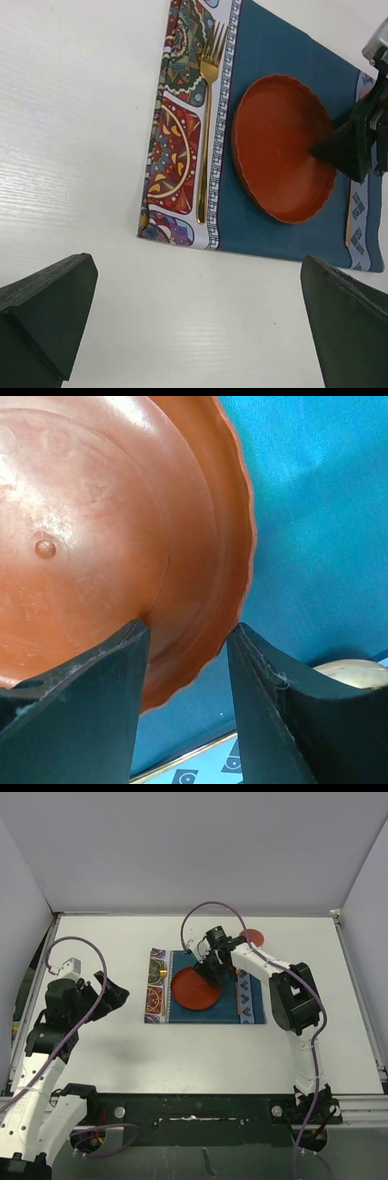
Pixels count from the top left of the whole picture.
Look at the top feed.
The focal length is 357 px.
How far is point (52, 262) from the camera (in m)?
0.290
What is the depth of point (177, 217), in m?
0.344
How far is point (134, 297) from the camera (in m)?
0.329
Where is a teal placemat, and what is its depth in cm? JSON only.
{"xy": [294, 55], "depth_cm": 45.5}
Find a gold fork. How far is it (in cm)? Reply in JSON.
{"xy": [205, 128], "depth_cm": 37.2}
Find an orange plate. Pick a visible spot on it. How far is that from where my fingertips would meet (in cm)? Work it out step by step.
Where the fingertips would meet: pixel (196, 260), depth ≈ 15.0 cm
Orange plate: pixel (281, 150), depth ≈ 43.4 cm
Forward = object depth − fingertip depth = 43.4 − 15.0 = 28.4 cm
Right of the fingertips ≈ 9.4 cm
Down from the fingertips ≈ -10.3 cm
Straight-line distance = √(forward² + right² + down²) = √(28.4² + 9.4² + (-10.3)²) = 31.6 cm
